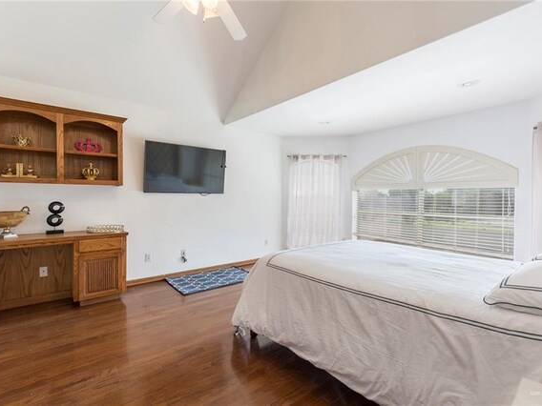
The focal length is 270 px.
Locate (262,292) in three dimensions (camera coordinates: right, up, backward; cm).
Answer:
(-6, -73, -223)

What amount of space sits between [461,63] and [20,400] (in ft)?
13.2

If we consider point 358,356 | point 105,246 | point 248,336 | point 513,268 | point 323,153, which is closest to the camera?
point 358,356

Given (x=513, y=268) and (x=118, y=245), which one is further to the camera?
(x=118, y=245)

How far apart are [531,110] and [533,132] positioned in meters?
0.34

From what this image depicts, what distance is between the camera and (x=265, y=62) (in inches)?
145

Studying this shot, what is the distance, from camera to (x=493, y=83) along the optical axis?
2.69m

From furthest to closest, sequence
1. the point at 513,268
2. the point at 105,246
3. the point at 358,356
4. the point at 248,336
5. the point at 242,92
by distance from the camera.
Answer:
the point at 242,92
the point at 105,246
the point at 248,336
the point at 513,268
the point at 358,356

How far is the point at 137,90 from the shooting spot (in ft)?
12.1

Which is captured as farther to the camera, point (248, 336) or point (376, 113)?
point (376, 113)

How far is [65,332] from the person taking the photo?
8.31 ft

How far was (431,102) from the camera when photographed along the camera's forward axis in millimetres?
3259

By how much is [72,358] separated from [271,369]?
151 centimetres

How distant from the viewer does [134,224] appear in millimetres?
3876

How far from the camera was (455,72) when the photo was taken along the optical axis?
8.17ft

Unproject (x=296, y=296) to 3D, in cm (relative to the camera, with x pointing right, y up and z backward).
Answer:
(19, -69, -198)

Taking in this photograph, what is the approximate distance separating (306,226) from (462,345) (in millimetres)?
4091

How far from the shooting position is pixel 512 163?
128 inches

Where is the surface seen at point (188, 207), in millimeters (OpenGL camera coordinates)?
(-1310, -69, -4390)

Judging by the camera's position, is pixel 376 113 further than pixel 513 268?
Yes

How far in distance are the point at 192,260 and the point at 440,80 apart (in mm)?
4051

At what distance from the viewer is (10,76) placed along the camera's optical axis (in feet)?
10.2

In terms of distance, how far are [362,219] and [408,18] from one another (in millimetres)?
3467
